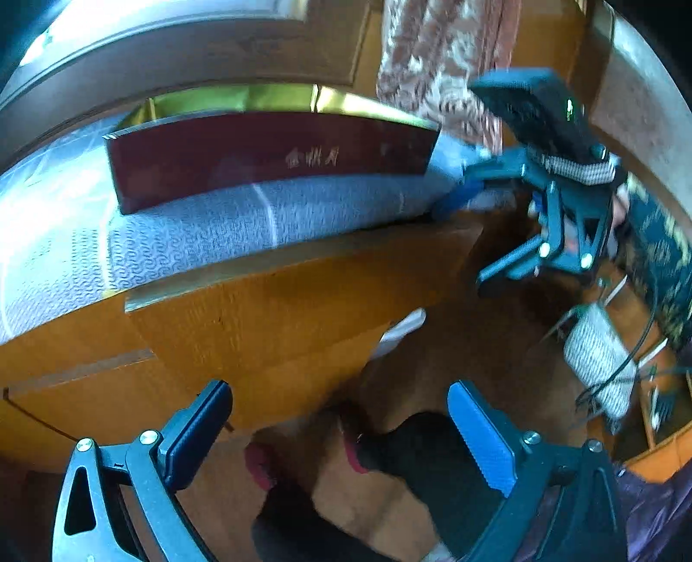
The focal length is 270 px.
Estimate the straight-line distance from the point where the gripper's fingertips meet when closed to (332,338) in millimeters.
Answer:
147

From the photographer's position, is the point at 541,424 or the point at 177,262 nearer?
the point at 177,262

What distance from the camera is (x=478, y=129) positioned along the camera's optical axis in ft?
1.457

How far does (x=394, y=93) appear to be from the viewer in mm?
434

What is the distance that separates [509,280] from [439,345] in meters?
0.932

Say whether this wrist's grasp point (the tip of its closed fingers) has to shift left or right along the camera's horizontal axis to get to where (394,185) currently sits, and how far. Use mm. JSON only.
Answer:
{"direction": "right", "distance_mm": 44}

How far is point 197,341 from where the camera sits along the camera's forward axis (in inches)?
6.66

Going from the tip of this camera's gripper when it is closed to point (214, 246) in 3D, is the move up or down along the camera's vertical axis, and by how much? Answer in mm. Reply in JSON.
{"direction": "up", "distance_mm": 66}

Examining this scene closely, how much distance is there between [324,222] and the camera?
174 mm

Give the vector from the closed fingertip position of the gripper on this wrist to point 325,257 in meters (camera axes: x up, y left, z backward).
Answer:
(0.063, 0.011, -0.043)

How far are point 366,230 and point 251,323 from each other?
0.110m

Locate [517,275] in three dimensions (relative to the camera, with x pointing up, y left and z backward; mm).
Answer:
(15, -106, -135)

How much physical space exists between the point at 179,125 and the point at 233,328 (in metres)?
0.143

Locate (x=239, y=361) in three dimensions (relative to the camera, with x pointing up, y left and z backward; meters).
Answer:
(-0.053, 0.090, -0.218)

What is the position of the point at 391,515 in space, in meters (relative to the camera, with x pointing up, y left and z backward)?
(-0.639, -0.145, -0.591)

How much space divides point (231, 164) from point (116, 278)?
4.01 inches

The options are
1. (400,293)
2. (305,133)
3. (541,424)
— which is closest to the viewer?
(305,133)

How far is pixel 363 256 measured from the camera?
194 mm

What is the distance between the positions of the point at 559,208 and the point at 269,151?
19.9 cm

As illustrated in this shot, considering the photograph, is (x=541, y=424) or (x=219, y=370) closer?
(x=219, y=370)

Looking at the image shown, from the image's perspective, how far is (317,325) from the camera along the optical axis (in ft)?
0.784

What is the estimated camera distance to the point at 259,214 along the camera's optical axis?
0.509ft

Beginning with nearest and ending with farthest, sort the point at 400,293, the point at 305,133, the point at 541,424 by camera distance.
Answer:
the point at 305,133
the point at 400,293
the point at 541,424

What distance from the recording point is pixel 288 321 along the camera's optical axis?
210 mm

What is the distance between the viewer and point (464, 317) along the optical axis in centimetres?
112.5

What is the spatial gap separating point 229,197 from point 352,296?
5.11 inches
